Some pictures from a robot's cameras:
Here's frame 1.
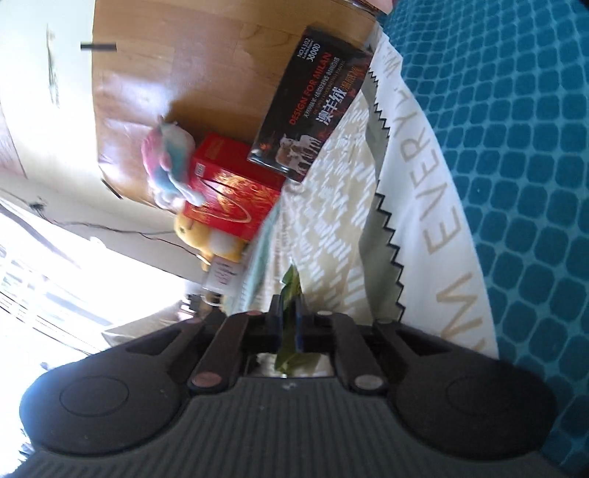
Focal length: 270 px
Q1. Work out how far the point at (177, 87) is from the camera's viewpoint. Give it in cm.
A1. The point at (177, 87) lies at roughly 46.5 cm from the camera.

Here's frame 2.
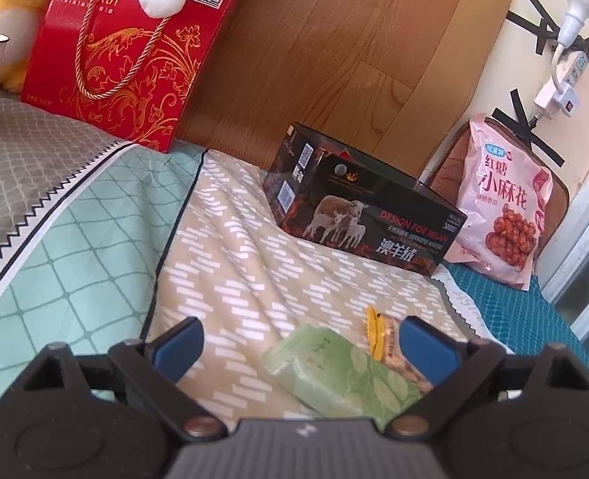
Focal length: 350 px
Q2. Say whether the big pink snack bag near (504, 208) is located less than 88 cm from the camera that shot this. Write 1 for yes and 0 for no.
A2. 1

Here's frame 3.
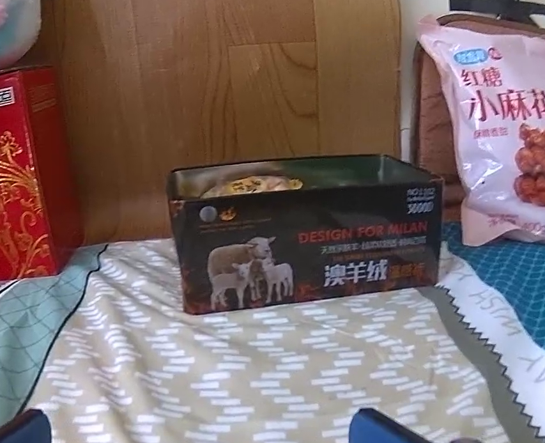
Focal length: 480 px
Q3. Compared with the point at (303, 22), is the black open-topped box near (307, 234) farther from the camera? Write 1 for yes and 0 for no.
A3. 0

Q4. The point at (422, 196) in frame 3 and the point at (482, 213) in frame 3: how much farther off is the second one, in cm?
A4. With the point at (422, 196) in frame 3 set to zero depth, the point at (482, 213) in frame 3 sits at 8.5 cm.

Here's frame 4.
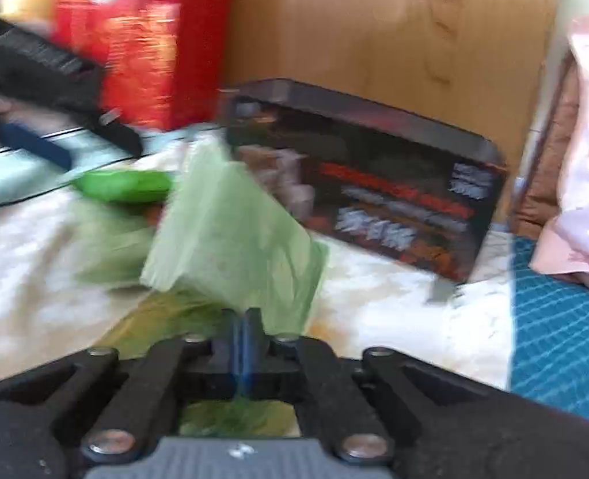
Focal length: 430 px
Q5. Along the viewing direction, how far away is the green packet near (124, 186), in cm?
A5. Measured from the camera, the green packet near (124, 186) is 22.8 cm away.

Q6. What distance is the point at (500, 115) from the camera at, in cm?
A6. From the viewpoint of this photo, the point at (500, 115) is 38.6 cm away.

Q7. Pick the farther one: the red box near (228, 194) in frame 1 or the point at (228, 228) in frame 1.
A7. For the red box near (228, 194) in frame 1 versus the point at (228, 228) in frame 1, the deeper object is the point at (228, 228) in frame 1.

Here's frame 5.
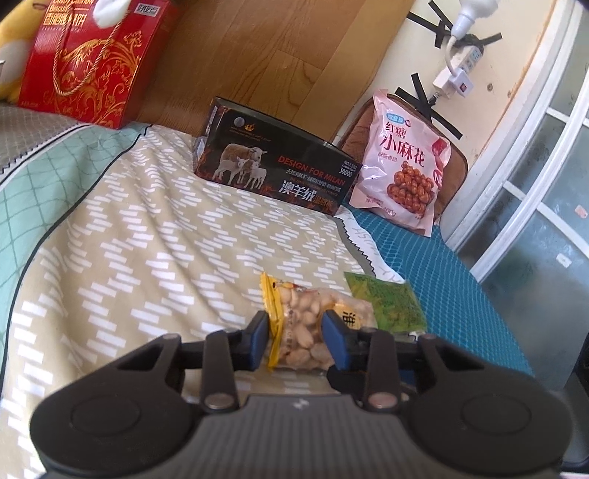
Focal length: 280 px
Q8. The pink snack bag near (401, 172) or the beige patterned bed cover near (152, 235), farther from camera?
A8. Of the pink snack bag near (401, 172) and the beige patterned bed cover near (152, 235), the one farther from the camera is the pink snack bag.

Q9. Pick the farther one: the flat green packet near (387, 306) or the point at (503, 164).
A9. Comparing the flat green packet near (387, 306) with the point at (503, 164), the object at greater depth is the point at (503, 164).

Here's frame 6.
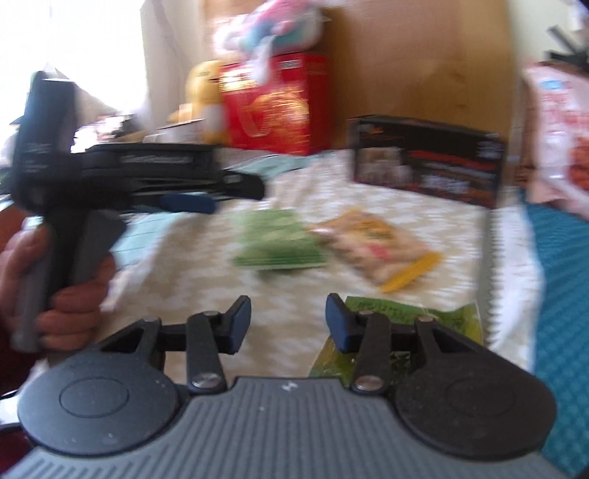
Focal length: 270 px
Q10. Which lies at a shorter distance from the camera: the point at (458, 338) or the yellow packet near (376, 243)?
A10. Comparing how far the point at (458, 338) and the yellow packet near (376, 243) are from the camera, the nearer is the point at (458, 338).

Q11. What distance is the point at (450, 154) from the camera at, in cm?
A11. Seen from the camera, the point at (450, 154) lies at a depth of 26.0 cm.

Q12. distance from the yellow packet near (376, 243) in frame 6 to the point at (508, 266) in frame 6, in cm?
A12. The yellow packet near (376, 243) in frame 6 and the point at (508, 266) in frame 6 are 11.6 cm apart.

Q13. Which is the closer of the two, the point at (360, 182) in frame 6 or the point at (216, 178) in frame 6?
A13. From the camera's viewpoint, the closer of the point at (360, 182) in frame 6 and the point at (216, 178) in frame 6 is the point at (216, 178) in frame 6.

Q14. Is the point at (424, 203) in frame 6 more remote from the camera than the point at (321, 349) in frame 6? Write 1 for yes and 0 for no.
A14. 1

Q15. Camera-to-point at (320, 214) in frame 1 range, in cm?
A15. The distance between the camera and the point at (320, 214) in frame 1 comes out to 25.3 cm.

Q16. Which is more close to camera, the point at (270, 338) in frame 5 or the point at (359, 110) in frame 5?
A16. Between the point at (359, 110) in frame 5 and the point at (270, 338) in frame 5, the nearer to the camera turns out to be the point at (270, 338) in frame 5.

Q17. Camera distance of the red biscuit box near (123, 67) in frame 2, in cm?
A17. Measured from the camera, the red biscuit box near (123, 67) in frame 2 is 30.0 cm away.

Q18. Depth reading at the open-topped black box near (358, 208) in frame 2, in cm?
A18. The z-distance from the camera to the open-topped black box near (358, 208) in frame 2 is 31.6 cm.

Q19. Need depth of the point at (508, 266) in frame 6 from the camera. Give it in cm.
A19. The distance from the camera to the point at (508, 266) in frame 6 is 16.5 cm.

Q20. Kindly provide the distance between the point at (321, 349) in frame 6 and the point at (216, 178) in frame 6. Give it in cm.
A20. From the point at (321, 349) in frame 6 to the point at (216, 178) in frame 6 it is 10.4 cm.

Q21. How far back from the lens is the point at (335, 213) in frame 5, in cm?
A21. The distance from the camera to the point at (335, 213) in frame 5 is 38.4 cm.

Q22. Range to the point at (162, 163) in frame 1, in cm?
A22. Along the camera's viewing axis, the point at (162, 163) in frame 1 is 47.5 cm out.

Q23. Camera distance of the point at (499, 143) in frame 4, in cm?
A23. The camera sees the point at (499, 143) in frame 4 at a depth of 40.2 cm.

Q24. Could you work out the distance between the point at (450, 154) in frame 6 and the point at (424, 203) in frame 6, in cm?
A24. The distance from the point at (450, 154) in frame 6 to the point at (424, 203) in frame 6 is 6.8 cm.

